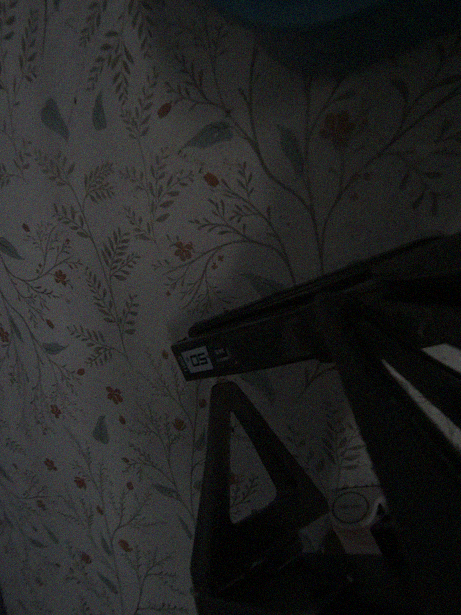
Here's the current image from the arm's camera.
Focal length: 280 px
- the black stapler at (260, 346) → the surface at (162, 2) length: 7.7 in
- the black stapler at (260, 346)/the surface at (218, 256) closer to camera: the black stapler at (260, 346)
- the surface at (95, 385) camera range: 9.9 in
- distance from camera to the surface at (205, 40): 5.7 in
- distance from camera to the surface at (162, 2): 5.8 in
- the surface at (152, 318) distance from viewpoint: 8.2 in
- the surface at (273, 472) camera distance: 6.1 in
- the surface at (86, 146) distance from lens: 7.4 in
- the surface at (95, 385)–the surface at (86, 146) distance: 7.6 in
